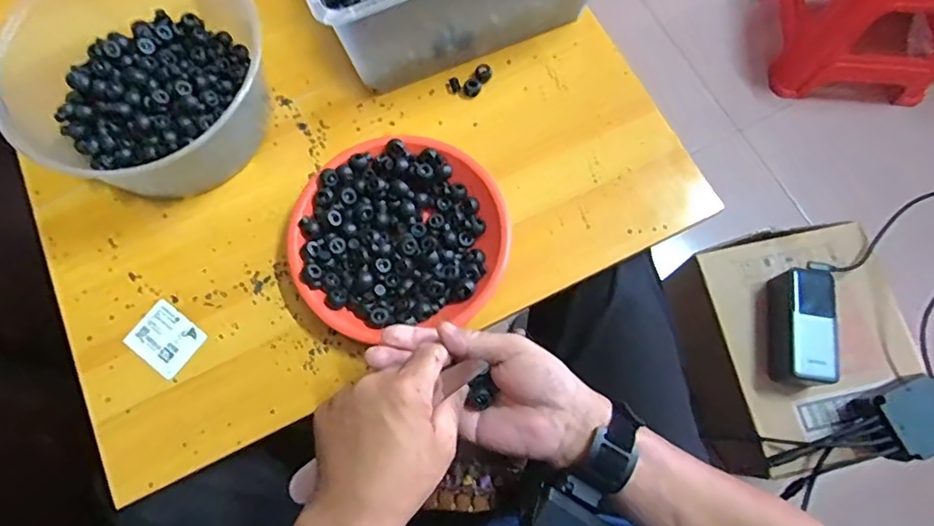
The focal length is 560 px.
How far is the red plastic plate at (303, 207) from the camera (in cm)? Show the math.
Edges: (285, 239), (512, 239)
Actual span ≈ 21.1 cm
Span in pixels = 512 - 285 = 227 px
Distance = focal length * actual span / span in pixels = 560 * 21.1 / 227 = 52.1 cm
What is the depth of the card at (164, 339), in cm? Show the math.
Edges: (141, 318), (189, 360)
Actual span ≈ 5.9 cm
Span in pixels = sqrt((189 - 141)^2 + (360 - 318)^2) = 64 px
Distance = focal length * actual span / span in pixels = 560 * 5.9 / 64 = 51.6 cm
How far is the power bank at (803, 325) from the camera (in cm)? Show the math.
Edges: (800, 268), (804, 385)
Actual span ≈ 14.2 cm
Span in pixels = sqrt((804 - 800)^2 + (385 - 268)^2) = 117 px
Distance = focal length * actual span / span in pixels = 560 * 14.2 / 117 = 68.0 cm
